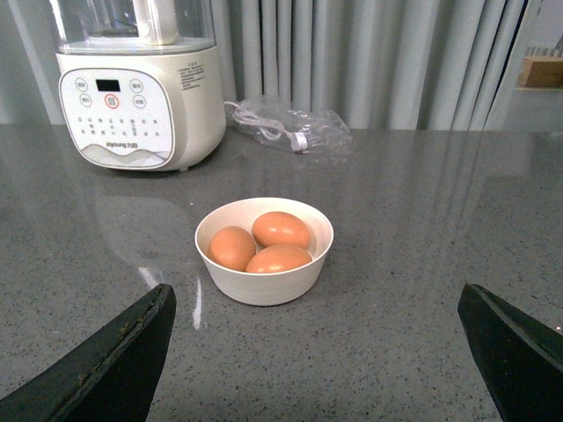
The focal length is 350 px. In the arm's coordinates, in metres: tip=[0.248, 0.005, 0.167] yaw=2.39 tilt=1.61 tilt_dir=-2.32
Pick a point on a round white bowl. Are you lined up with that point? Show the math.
Round white bowl: pixel (264, 281)
Spot straight below the gripper: below the image
Error right in the image: about -0.023 m
Error up in the image: about 0.129 m
Image right, in the arm's axes = (cos(yaw), sin(yaw)) = (cos(2.39), sin(2.39)) = (-0.731, 0.683)
Image up, in the arm's axes = (-sin(yaw), cos(yaw)) = (-0.683, -0.731)
Move = error right * image right + error up * image up = -0.023 * (-0.731, 0.683) + 0.129 * (-0.683, -0.731) = (-0.071, -0.110) m
Goal = tip + move = (0.248, 0.005) + (-0.071, -0.110) = (0.177, -0.105) m
Length of the move = sqrt((-0.071)^2 + (-0.110)^2) = 0.131 m
Lined up (within 0.02 m)? 0.131 >= 0.02, so no
